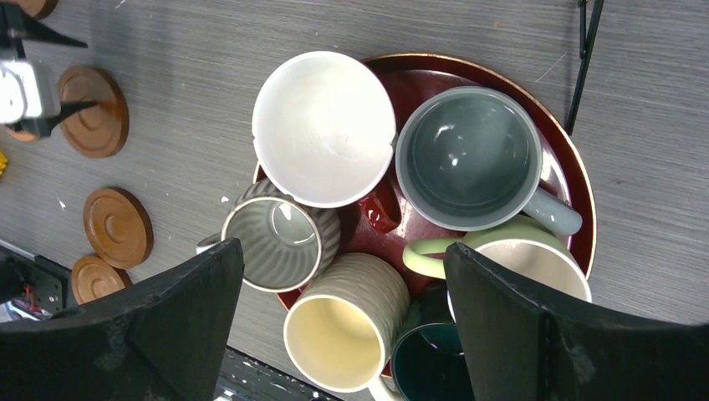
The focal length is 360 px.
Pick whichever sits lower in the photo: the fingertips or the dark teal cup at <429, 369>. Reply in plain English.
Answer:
The dark teal cup at <429, 369> is lower in the photo.
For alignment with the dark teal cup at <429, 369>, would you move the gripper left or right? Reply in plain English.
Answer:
With respect to the fingers, the dark teal cup at <429, 369> is located on the right.
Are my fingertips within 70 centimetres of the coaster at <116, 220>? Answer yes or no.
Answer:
yes
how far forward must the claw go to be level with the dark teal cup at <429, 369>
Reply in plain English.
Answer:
The forward offset of the dark teal cup at <429, 369> from the gripper's fingertips along the gripper's pointing direction is 1.1 centimetres.
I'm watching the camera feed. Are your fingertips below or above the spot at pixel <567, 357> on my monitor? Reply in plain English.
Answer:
In the camera image, the fingertips are above the spot at pixel <567, 357>.
